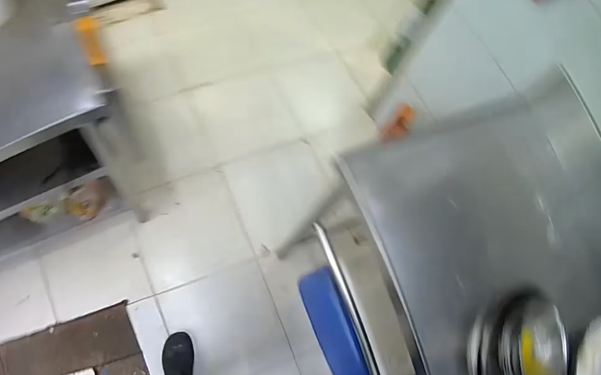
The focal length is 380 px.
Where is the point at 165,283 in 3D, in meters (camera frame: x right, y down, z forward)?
(-0.489, 0.350, 1.300)

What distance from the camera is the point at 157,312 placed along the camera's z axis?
4.139ft

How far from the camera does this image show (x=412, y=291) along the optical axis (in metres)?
0.64

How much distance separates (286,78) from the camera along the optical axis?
174.4 centimetres

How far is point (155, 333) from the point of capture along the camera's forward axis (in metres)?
1.23

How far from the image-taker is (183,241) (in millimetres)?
1385

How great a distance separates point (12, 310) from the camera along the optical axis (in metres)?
1.11

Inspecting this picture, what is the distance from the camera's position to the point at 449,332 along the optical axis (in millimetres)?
633

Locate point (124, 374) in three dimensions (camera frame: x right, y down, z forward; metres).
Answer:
(-0.614, 0.678, 1.148)

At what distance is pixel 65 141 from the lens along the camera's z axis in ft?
2.70

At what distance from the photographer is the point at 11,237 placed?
1.08 m

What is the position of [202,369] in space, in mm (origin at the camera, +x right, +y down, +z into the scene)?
(-332, 656, 1226)
